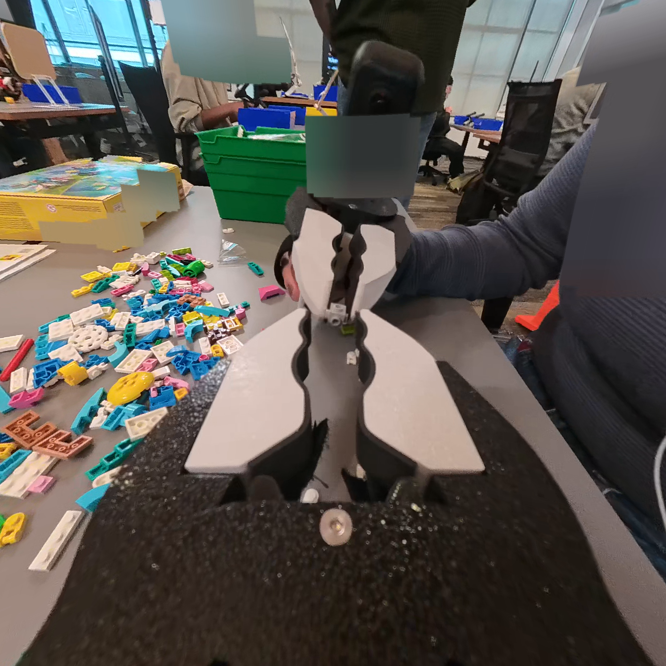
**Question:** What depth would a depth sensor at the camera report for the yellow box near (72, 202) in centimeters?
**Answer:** 36.8 cm.

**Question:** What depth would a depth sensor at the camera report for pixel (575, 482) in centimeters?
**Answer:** 17.8 cm.

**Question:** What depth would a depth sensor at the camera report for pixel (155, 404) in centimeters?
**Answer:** 20.1 cm.

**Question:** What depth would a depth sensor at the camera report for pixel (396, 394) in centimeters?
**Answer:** 8.2 cm.

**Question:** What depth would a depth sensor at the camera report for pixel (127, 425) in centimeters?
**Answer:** 18.0 cm.

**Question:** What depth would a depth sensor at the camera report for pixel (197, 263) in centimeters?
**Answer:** 34.7 cm.

